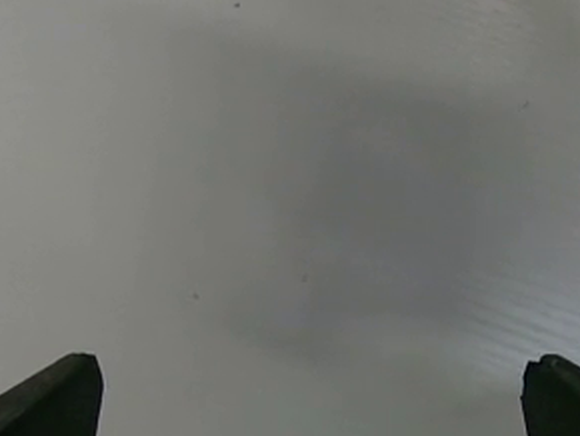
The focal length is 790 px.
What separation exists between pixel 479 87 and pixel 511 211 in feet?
0.12

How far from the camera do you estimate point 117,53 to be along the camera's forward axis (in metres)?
0.26

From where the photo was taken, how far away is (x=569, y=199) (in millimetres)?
226

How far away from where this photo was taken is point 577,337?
23.7cm

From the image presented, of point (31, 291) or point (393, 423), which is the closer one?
point (393, 423)

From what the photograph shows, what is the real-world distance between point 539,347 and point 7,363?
202 mm

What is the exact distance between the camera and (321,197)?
251 millimetres

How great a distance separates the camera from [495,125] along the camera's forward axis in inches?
8.94

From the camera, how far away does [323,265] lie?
0.26m

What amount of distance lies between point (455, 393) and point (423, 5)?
12.3 cm

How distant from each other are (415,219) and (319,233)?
0.104 feet

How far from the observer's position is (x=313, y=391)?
0.890 feet

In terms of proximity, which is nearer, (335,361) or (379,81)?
(379,81)

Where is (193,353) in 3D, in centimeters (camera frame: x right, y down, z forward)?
(-3.5, 4.9, 28.2)

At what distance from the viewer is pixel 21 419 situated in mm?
110

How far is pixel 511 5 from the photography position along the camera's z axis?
0.713 feet

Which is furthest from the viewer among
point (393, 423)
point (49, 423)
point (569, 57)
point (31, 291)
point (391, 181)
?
point (31, 291)

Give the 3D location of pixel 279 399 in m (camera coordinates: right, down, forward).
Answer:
(-0.004, 0.064, 0.276)

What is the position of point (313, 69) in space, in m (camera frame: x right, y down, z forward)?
(0.007, -0.045, 0.240)

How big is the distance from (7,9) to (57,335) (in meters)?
0.12

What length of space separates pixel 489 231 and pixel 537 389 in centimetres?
10.2

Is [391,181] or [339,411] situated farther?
[339,411]

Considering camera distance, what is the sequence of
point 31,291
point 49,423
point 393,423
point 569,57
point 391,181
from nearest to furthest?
1. point 49,423
2. point 569,57
3. point 391,181
4. point 393,423
5. point 31,291
